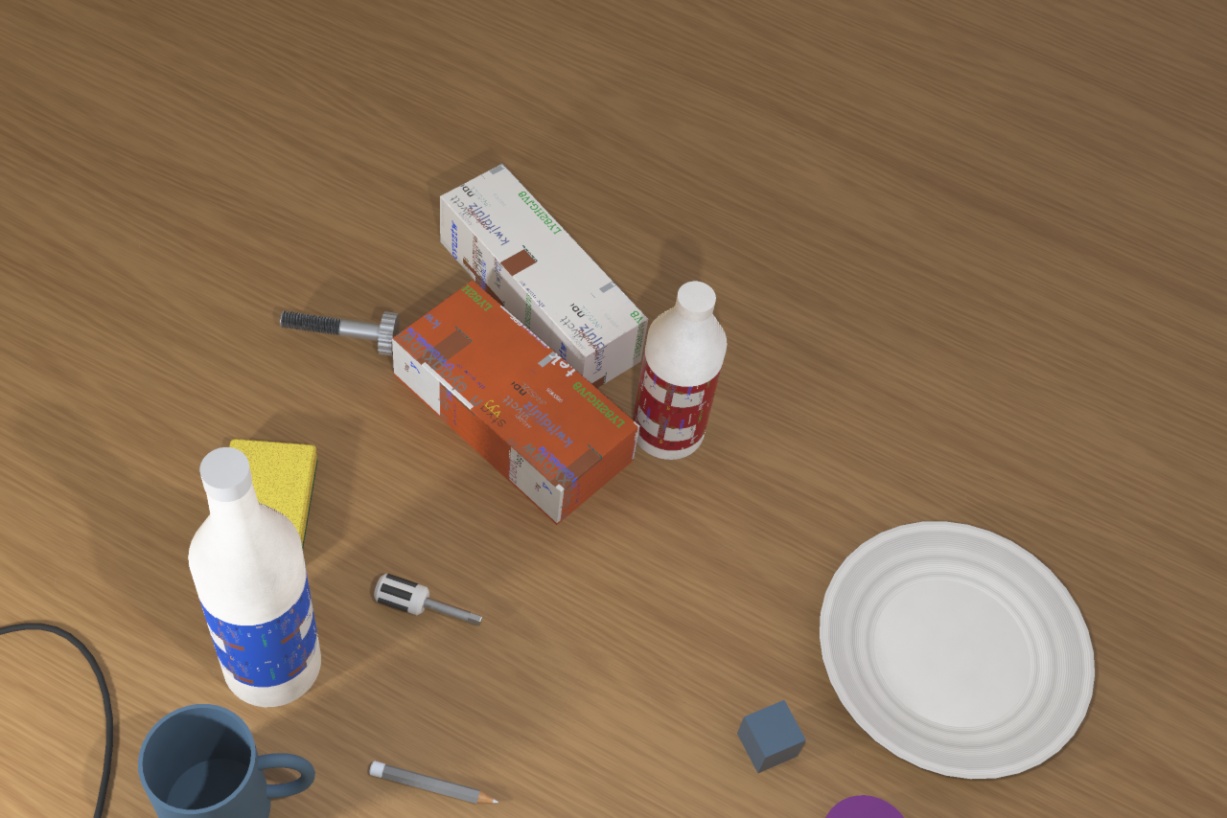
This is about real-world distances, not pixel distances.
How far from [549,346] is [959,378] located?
1.236 ft

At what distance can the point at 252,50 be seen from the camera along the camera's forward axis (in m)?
1.572

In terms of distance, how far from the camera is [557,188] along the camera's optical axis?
1.509 m

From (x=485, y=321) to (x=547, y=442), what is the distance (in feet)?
0.432

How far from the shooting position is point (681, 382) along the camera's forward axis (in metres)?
1.253

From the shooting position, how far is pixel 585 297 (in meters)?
1.358

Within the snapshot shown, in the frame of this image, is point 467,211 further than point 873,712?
Yes

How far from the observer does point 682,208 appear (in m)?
1.508

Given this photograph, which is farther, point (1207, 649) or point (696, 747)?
point (1207, 649)

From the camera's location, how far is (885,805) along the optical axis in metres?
1.184

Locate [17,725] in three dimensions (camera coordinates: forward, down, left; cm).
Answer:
(117.9, 23.9, 45.0)

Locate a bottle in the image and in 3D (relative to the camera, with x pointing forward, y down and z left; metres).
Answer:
(253, 587), at (1.042, 0.119, 0.240)

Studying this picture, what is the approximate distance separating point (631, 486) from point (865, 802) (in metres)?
0.329

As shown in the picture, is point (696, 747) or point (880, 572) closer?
point (696, 747)

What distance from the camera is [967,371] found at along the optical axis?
1.433 metres

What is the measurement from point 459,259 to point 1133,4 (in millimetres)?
827

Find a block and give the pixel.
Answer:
(771, 736)

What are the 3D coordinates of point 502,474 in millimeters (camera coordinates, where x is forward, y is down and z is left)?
(1330, 56, 94)

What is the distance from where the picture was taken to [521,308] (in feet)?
4.537
